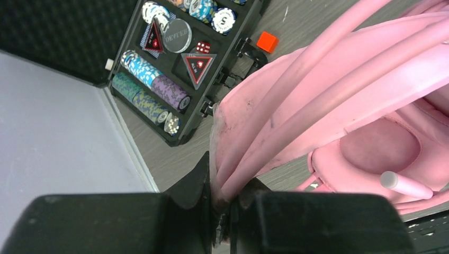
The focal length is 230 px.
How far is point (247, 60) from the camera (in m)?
0.41
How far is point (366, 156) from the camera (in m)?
0.17
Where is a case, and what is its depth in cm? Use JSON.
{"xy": [122, 32], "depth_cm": 46.1}
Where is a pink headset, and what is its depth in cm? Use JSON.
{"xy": [381, 143], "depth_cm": 16.9}
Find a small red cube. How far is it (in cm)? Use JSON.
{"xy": [267, 41], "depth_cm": 37.1}
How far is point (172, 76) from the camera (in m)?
0.42
